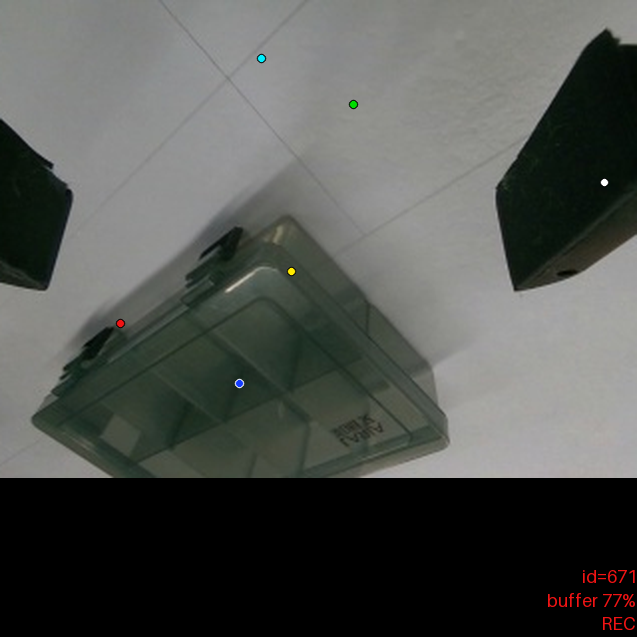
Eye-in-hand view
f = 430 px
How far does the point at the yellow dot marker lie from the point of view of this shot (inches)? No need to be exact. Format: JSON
{"answer_in": 7}

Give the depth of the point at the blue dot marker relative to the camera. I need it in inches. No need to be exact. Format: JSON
{"answer_in": 10}

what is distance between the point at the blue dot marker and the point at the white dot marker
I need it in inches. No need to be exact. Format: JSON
{"answer_in": 9}

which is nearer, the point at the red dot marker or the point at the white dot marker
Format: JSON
{"answer": "point at the white dot marker"}

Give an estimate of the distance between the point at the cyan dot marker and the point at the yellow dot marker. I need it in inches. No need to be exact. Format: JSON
{"answer_in": 3}

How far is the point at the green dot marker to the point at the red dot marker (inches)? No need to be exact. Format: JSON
{"answer_in": 8}

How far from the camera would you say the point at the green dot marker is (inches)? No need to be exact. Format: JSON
{"answer_in": 7}

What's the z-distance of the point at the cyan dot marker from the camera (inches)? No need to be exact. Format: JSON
{"answer_in": 7}

